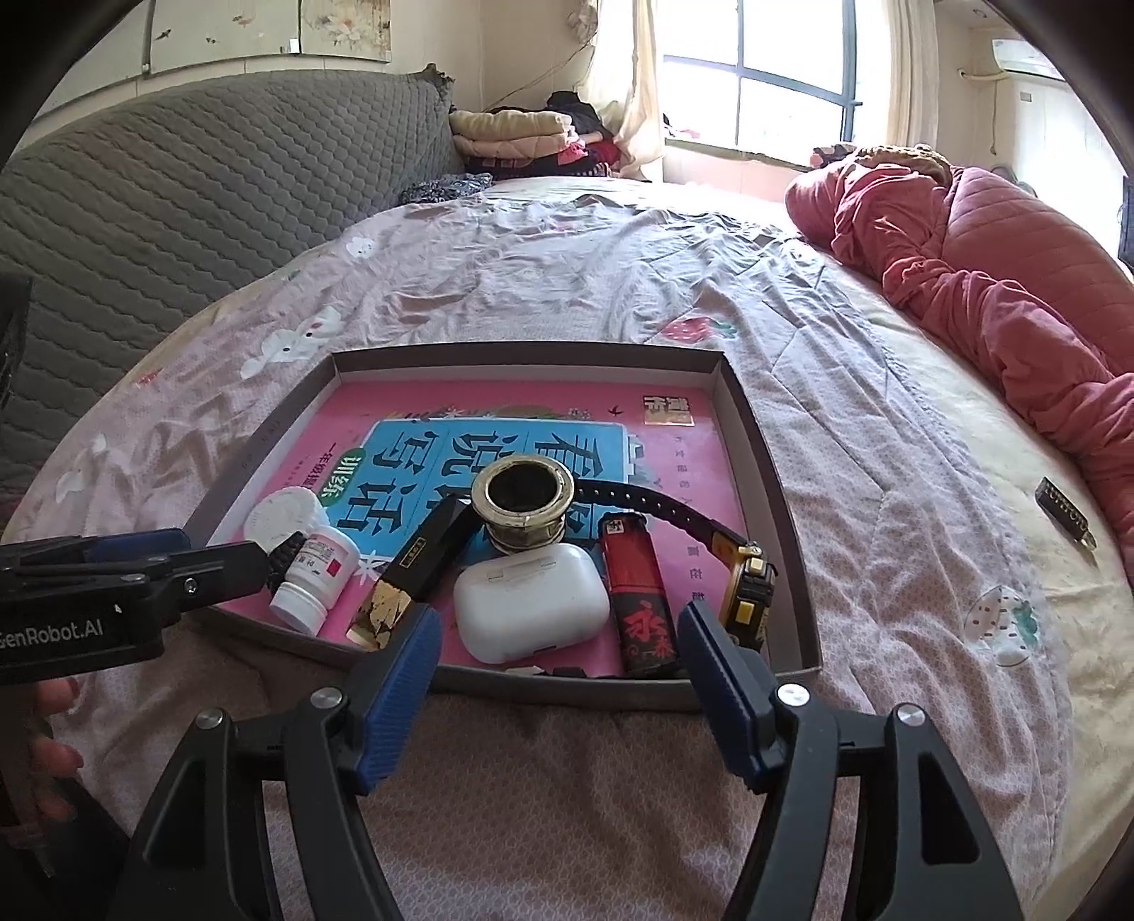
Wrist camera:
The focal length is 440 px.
Q: What's the biggest dimension of the white earbud case?
A) 5.9 cm
B) 16.1 cm
C) 9.7 cm
A: A)
Q: Say the depth of the white earbud case.
A) 24.2 cm
B) 10.6 cm
C) 36.6 cm
D) 16.1 cm
A: D)
Q: Compute the depth of the pill bottle located at <324, 564> in camera coordinates.
A) 9.9 cm
B) 5.8 cm
C) 17.1 cm
A: C)
